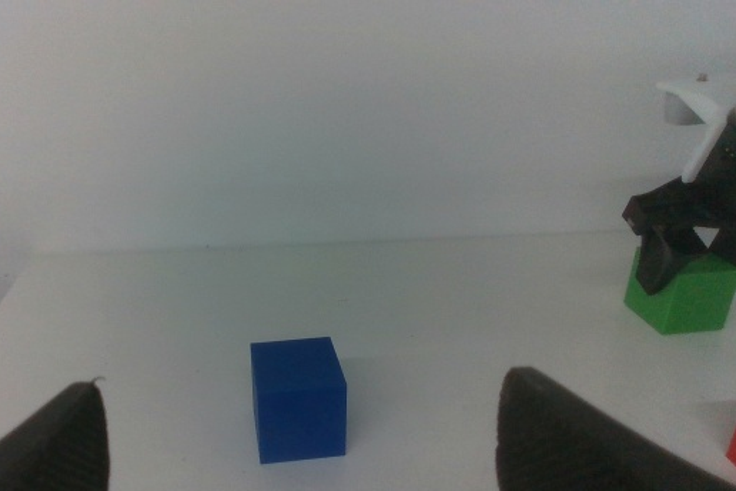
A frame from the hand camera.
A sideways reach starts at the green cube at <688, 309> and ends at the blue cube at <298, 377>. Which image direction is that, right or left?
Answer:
Left
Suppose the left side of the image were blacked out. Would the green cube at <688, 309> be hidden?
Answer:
No
